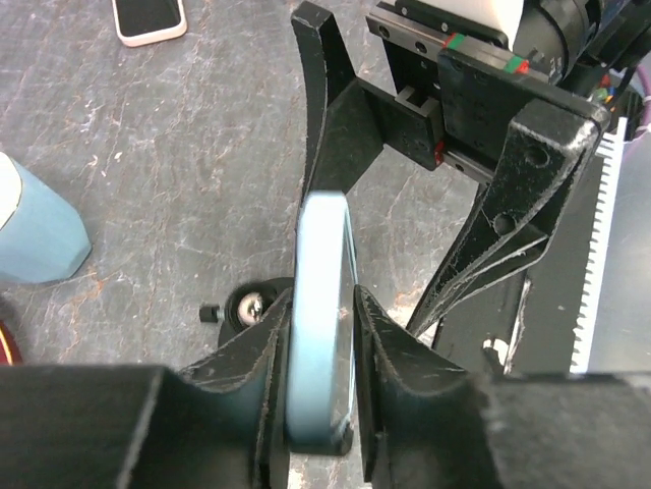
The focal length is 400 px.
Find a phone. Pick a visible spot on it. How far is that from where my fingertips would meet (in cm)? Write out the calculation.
Where the fingertips would meet: at (326, 295), depth ≈ 14.9 cm
Phone: at (143, 20), depth ≈ 44.4 cm
Ahead = object depth - fingertip depth = 44.4 - 14.9 = 29.5 cm
Right of the fingertips ≈ -20.9 cm
Down from the fingertips ≈ -27.1 cm
Straight-line distance = sqrt(ahead^2 + right^2 + down^2) = sqrt(29.5^2 + (-20.9)^2 + (-27.1)^2) = 45.2 cm
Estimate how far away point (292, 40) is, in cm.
45.4
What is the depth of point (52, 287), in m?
0.357
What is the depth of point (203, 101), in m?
0.425
